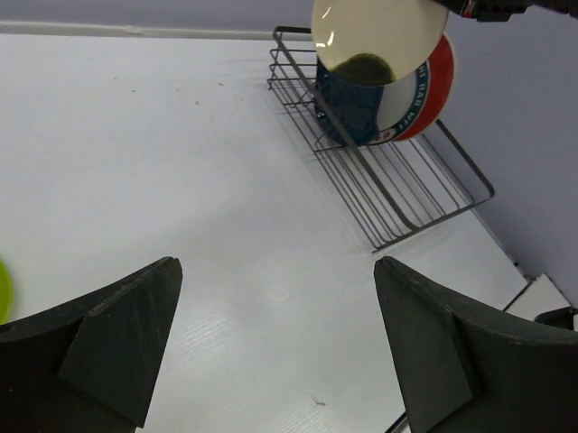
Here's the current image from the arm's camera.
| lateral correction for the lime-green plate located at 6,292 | left by 259 mm |
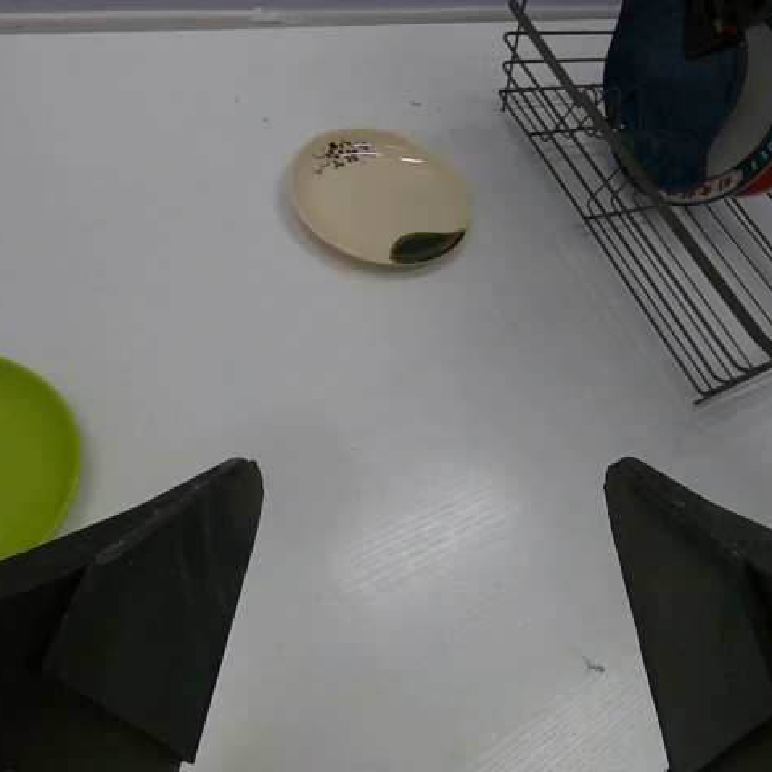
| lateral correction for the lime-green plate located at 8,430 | left by 251 mm |
